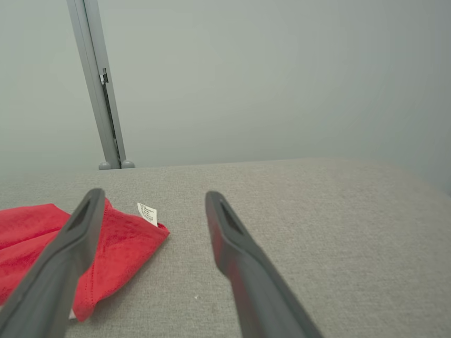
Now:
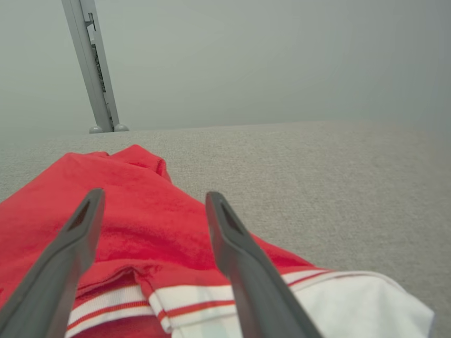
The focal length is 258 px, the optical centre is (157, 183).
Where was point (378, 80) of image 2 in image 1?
[354, 122]
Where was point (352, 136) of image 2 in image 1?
[325, 173]
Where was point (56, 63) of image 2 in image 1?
[72, 109]
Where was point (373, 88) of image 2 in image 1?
[350, 129]
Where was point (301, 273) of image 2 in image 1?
hidden
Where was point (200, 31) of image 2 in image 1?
[197, 84]
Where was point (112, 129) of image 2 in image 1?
[120, 165]
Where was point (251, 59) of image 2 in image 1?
[242, 106]
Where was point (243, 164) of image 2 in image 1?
[234, 196]
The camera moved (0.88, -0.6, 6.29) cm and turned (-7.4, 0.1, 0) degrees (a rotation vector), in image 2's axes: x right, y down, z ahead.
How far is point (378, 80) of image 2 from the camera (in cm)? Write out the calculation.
Match in image 1: (354, 122)
Lens distortion: too large to triangulate
Estimated depth ≈ 55.0 cm
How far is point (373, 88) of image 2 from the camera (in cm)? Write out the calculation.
Match in image 1: (350, 129)
Lens distortion: too large to triangulate
Estimated depth ≈ 56.2 cm
